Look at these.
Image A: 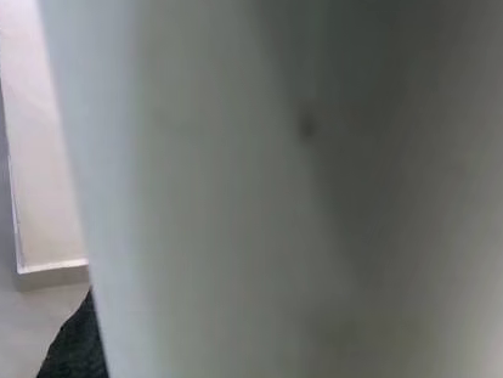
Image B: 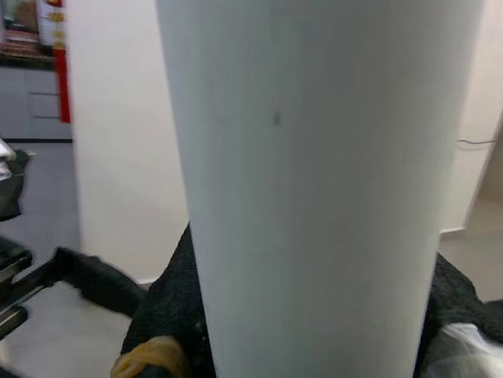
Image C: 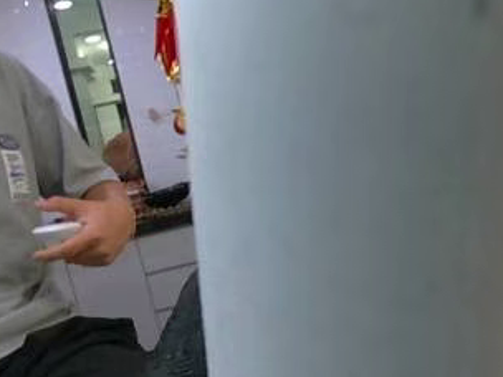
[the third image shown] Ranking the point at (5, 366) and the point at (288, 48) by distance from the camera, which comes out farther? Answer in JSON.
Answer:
{"value": "point at (5, 366)"}
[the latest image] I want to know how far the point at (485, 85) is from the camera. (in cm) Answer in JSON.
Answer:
{"value_cm": 5.0}
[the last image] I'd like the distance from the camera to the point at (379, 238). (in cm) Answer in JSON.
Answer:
{"value_cm": 5.4}
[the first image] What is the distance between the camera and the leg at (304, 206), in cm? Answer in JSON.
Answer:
{"value_cm": 4.9}
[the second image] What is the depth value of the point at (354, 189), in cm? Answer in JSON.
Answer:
{"value_cm": 4.9}
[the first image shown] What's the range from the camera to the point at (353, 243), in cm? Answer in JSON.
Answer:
{"value_cm": 5.0}
